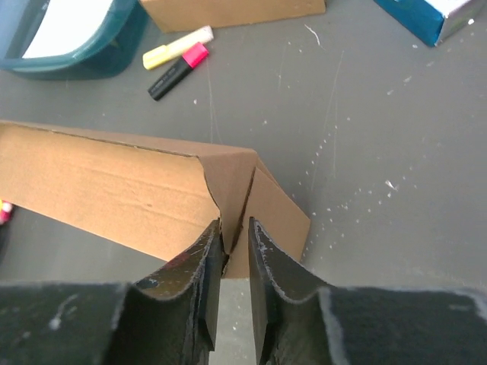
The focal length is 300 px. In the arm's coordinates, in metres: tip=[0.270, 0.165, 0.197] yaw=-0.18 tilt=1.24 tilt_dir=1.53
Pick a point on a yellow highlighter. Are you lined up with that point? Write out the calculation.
Yellow highlighter: at (166, 52)
Going straight down, the gripper lands at: (236, 225)
Offset right in the picture ≈ -0.180 m
Offset up in the picture ≈ 0.307 m
Picture right, in the arm's axes = (cos(yaw), sin(yaw)) = (cos(-0.18), sin(-0.18)) = (0.984, -0.179)
Picture up, in the arm's axes = (-sin(yaw), cos(yaw)) = (0.179, 0.984)
Move = offset right × picture right + offset up × picture up = -0.180 × (0.984, -0.179) + 0.307 × (0.179, 0.984) = (-0.122, 0.334) m
Goal = tip + move = (0.270, 0.165) + (-0.122, 0.334) = (0.148, 0.499) m
Distance to move = √((-0.122)² + 0.334²) = 0.356 m
Lined up (within 0.02 m)? 0.356 ≥ 0.02, so no
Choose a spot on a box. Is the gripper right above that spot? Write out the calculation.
Box: at (175, 15)
Going straight down, the gripper lands at: (236, 225)
Offset right in the picture ≈ -0.157 m
Offset up in the picture ≈ 0.353 m
Picture right, in the arm's axes = (cos(yaw), sin(yaw)) = (cos(-0.18), sin(-0.18)) = (0.984, -0.179)
Picture up, in the arm's axes = (-sin(yaw), cos(yaw)) = (0.179, 0.984)
Move = offset right × picture right + offset up × picture up = -0.157 × (0.984, -0.179) + 0.353 × (0.179, 0.984) = (-0.091, 0.375) m
Goal = tip + move = (0.270, 0.165) + (-0.091, 0.375) = (0.179, 0.540) m
Distance to move = √((-0.091)² + 0.375²) = 0.386 m
Lined up (within 0.02 m)? 0.386 ≥ 0.02, so no
